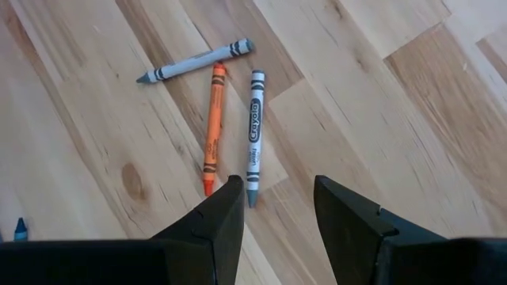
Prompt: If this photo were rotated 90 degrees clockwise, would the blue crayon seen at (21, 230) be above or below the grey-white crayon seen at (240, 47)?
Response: above

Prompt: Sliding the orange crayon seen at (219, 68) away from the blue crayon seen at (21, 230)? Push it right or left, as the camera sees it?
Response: right

